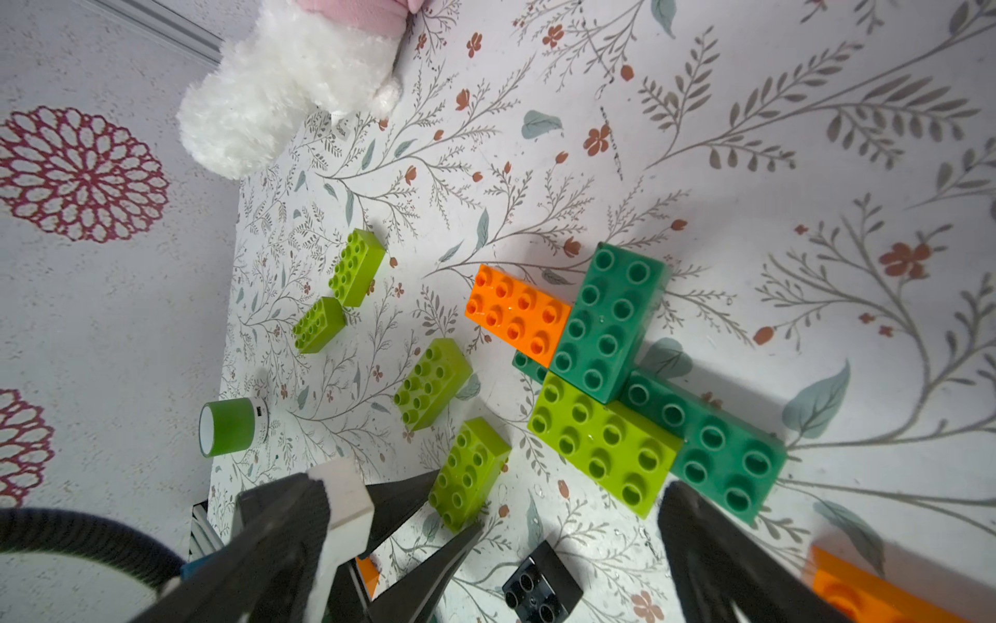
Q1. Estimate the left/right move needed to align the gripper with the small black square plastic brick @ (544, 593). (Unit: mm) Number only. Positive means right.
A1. 27

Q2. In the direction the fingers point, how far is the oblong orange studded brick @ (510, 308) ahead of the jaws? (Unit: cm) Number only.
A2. 10.9

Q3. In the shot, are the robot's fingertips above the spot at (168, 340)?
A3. no

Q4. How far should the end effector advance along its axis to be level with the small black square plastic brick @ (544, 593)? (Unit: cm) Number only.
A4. 4.3

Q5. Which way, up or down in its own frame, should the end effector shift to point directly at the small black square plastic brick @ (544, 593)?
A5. down

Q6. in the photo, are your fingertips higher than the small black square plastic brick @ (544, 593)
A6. yes

